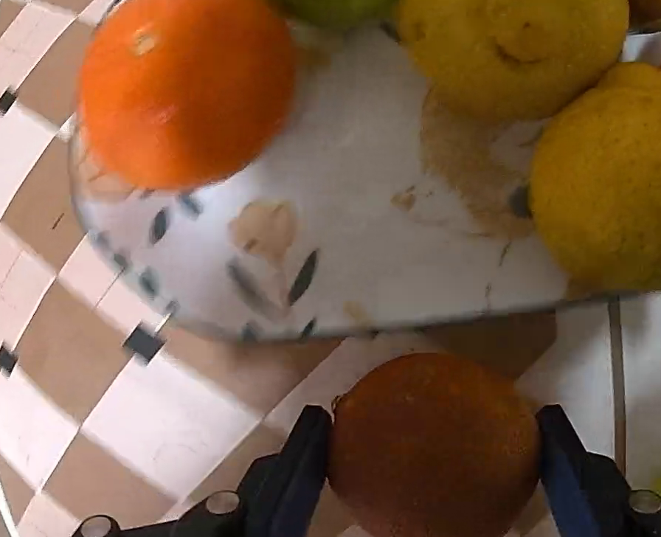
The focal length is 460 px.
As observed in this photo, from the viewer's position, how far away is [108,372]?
6.15 inches

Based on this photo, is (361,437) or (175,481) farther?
(175,481)

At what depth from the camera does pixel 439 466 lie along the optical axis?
3.43 inches

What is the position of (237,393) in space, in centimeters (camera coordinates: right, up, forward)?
(-3.3, -4.2, 14.9)

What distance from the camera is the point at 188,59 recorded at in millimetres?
96

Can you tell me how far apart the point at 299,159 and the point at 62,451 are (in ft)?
0.511

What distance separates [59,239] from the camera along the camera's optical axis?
162mm

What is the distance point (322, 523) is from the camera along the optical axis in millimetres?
144

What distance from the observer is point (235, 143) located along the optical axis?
10.9cm

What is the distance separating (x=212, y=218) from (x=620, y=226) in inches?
4.51

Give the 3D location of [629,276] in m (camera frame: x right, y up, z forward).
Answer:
(0.064, -0.001, 0.082)

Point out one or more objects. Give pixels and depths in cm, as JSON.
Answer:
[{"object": "dark orange", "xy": [434, 451], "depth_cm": 8.7}, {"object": "floral oval plate", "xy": [353, 266], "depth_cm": 13.2}]

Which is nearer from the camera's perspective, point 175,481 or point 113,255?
point 113,255

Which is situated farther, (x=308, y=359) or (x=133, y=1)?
(x=308, y=359)

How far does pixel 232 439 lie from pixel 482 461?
0.093 m

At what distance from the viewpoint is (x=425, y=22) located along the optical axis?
0.096m

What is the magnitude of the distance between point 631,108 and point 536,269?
0.055 meters

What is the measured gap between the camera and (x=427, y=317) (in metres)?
0.114
